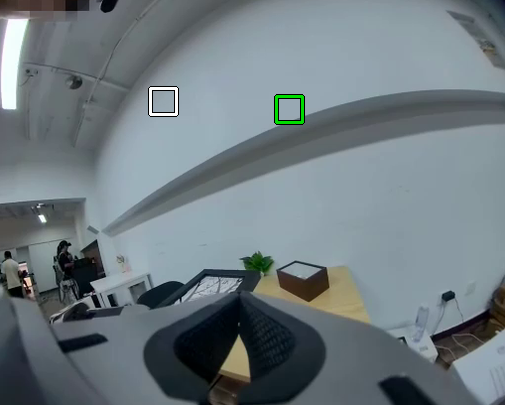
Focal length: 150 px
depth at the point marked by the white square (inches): 45.4
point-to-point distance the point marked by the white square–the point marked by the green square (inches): 47.8
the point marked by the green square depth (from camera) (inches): 27.8
